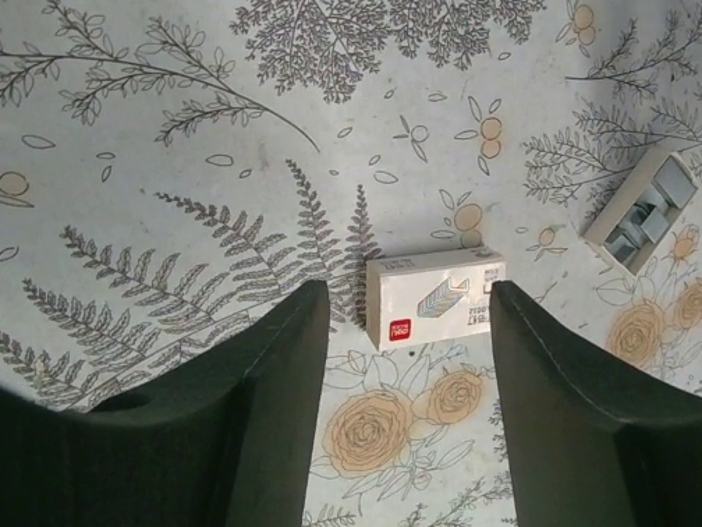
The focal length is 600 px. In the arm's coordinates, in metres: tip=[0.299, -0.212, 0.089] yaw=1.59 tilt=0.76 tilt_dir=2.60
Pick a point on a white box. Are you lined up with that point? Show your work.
White box: at (428, 287)
Going straight down, the gripper lands at: (316, 214)
Error right in the image ≈ 0.037 m
Error up in the image ≈ -0.029 m
Image right, in the arm's axes = (cos(yaw), sin(yaw)) = (cos(1.59), sin(1.59)) = (-0.019, 1.000)
Image up, in the arm's axes = (-sin(yaw), cos(yaw)) = (-1.000, -0.019)
Move = error right · image right + error up · image up = 0.037 · (-0.019, 1.000) + (-0.029) · (-1.000, -0.019) = (0.028, 0.038) m
Target = tip + move = (0.299, -0.212) + (0.028, 0.038) = (0.327, -0.174) m
Distance to move = √(0.028² + 0.038²) = 0.047 m
Lined up (within 0.02 m)? 0.047 ≥ 0.02, so no
